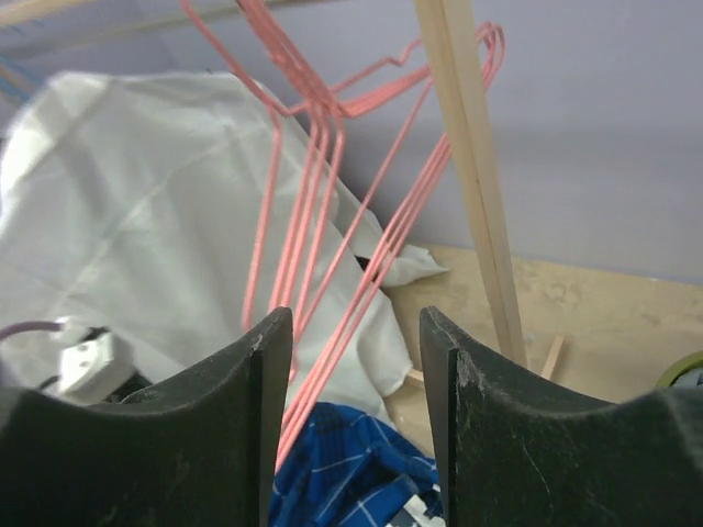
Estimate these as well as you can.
Q1. Estimate the extra distance from the camera to pixel (316, 326) compared with pixel (503, 384). Report lengths in inches. Tell me briefly.
A1. Roughly 23.2 in farther from the camera.

Q2. Roughly how far is pixel (43, 182) from pixel (316, 326) in the actual scene? Report lengths in inches. Tell me briefly.
A2. Approximately 15.4 in.

Q3. At what distance from the camera does pixel (677, 85) appear? Report lengths in inches. Tell me briefly.
A3. The camera is 16.9 in from pixel (677, 85).

